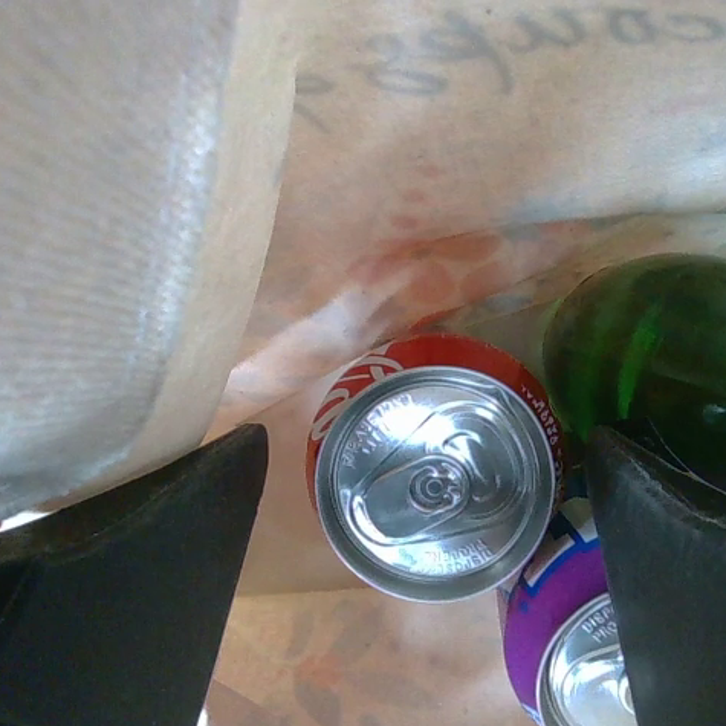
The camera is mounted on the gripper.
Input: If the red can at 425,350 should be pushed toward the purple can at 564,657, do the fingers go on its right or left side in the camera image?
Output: Left.
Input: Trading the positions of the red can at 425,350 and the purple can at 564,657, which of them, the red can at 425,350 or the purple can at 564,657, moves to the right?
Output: The red can.
